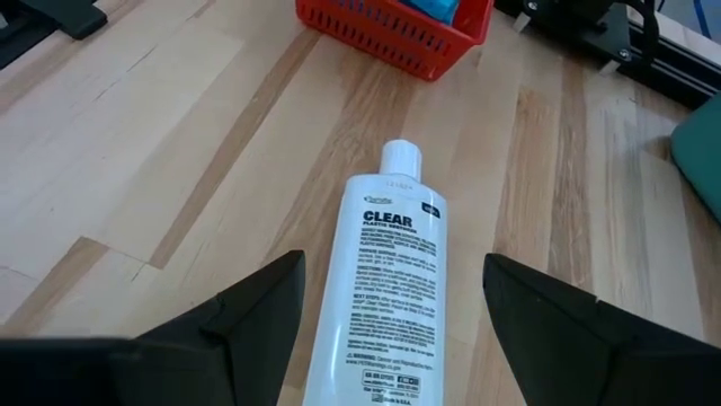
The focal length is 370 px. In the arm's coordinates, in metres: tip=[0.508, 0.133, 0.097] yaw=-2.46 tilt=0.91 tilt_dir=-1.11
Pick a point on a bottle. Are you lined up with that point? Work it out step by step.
Bottle: at (376, 361)
Spot straight below the gripper: (338, 323)
Gap right in the picture ≈ 0.017 m
Gap up in the picture ≈ -0.017 m
Picture right, in the arm's axes = (cos(yaw), sin(yaw)) = (cos(-2.46), sin(-2.46)) = (-0.777, -0.630)
Picture up, in the arm's axes = (-sin(yaw), cos(yaw)) = (0.630, -0.777)
Move = gap right · picture right + gap up · picture up = 0.017 · (-0.777, -0.630) + (-0.017) · (0.630, -0.777) = (-0.024, 0.002) m
Goal = tip + move = (0.508, 0.133) + (-0.024, 0.002) = (0.484, 0.135) m
Distance to move = √((-0.024)² + 0.002²) = 0.024 m
Lined up (within 0.02 m)? 0.024 ≥ 0.02, so no
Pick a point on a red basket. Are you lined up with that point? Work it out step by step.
Red basket: at (379, 26)
Spot straight below the gripper: (338, 323)
Gap right in the picture ≈ 0.020 m
Gap up in the picture ≈ 0.214 m
Picture right, in the arm's axes = (cos(yaw), sin(yaw)) = (cos(-2.46), sin(-2.46)) = (-0.777, -0.630)
Picture up, in the arm's axes = (-sin(yaw), cos(yaw)) = (0.630, -0.777)
Move = gap right · picture right + gap up · picture up = 0.020 · (-0.777, -0.630) + 0.214 · (0.630, -0.777) = (0.119, -0.179) m
Goal = tip + move = (0.508, 0.133) + (0.119, -0.179) = (0.627, -0.046) m
Distance to move = √(0.119² + (-0.179)²) = 0.215 m
Lined up (within 0.02 m)? 0.215 ≥ 0.02, so no
